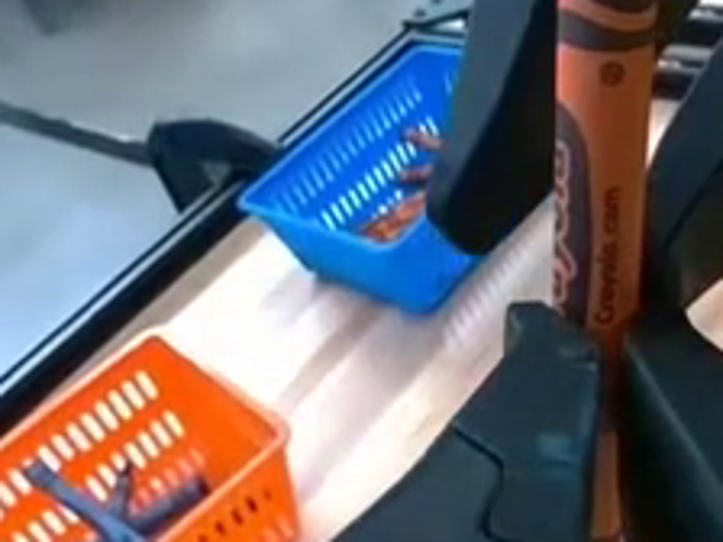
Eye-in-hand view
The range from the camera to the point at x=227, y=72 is 293.5 centimetres.
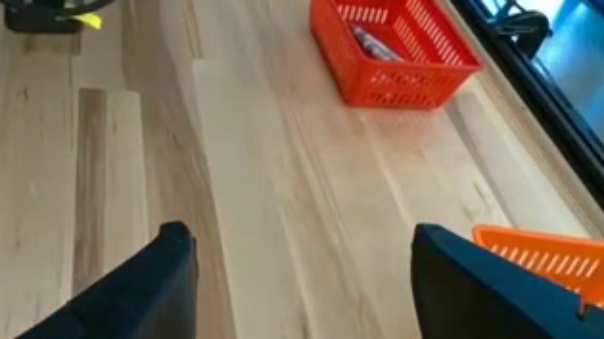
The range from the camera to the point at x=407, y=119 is 53.4 centimetres.
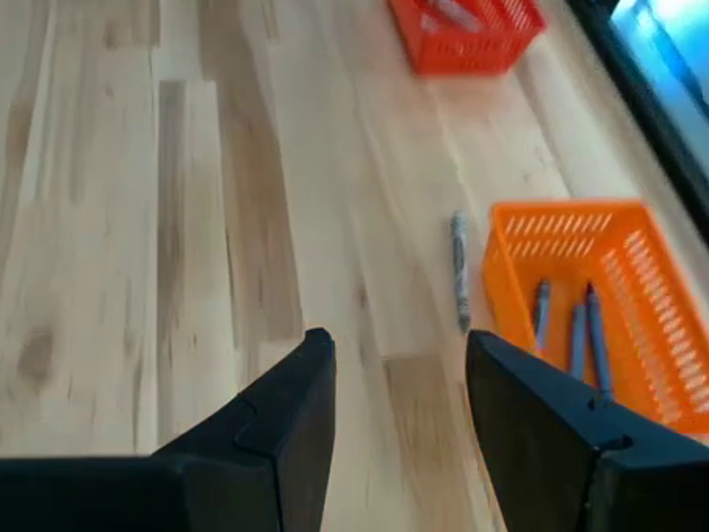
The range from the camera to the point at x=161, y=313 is 31.1 centimetres.
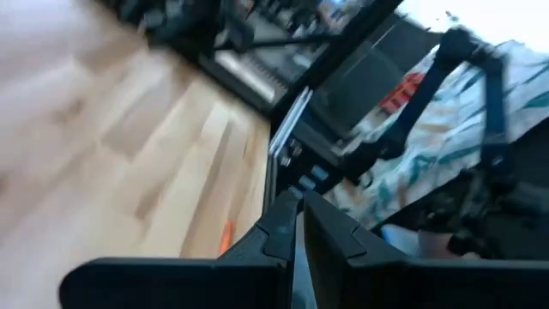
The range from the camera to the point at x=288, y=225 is 7.4 centimetres.
